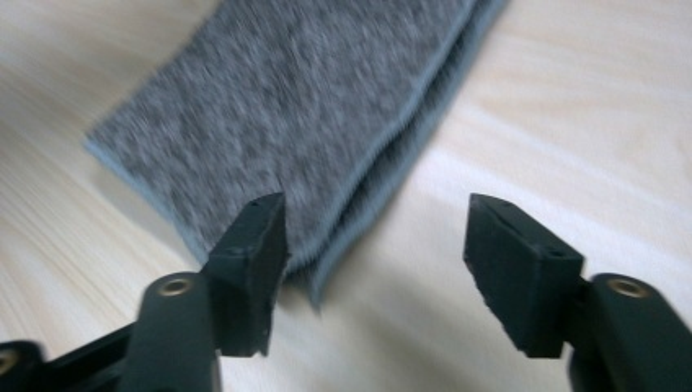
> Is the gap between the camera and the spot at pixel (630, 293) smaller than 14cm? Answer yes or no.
yes
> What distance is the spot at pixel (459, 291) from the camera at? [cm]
approx. 12.7cm
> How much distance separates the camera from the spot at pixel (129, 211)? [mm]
approx. 167mm
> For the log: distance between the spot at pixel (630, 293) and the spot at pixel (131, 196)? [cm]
approx. 18.9cm
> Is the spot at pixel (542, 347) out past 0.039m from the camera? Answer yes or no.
yes
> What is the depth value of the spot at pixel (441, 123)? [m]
approx. 0.163m
